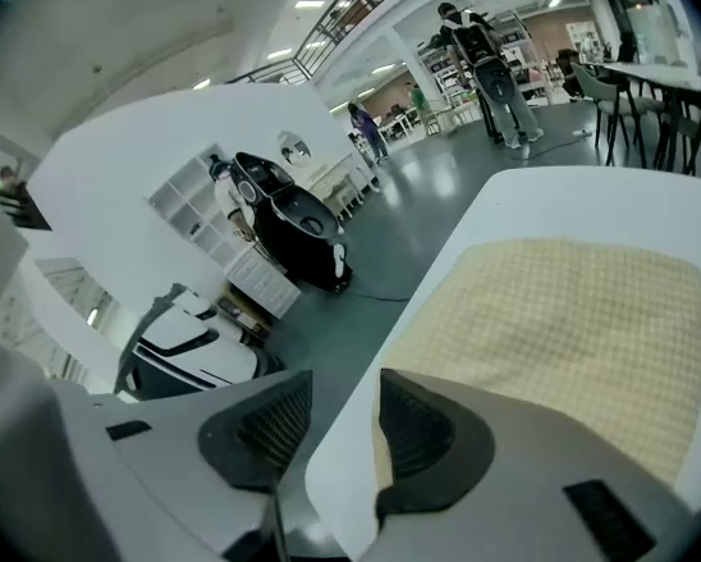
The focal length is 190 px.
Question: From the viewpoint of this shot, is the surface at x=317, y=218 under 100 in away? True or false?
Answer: true

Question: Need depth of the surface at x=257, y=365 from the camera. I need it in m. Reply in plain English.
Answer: Measured from the camera, the surface at x=257, y=365 is 1.406 m away.

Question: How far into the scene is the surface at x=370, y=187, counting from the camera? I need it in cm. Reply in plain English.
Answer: The distance from the camera to the surface at x=370, y=187 is 320.4 cm.

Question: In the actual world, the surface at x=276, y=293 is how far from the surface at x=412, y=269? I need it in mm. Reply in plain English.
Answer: A string stretched from the surface at x=276, y=293 to the surface at x=412, y=269 would measure 1442 mm.

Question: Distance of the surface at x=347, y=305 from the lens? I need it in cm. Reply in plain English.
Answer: The camera sees the surface at x=347, y=305 at a depth of 163.3 cm.

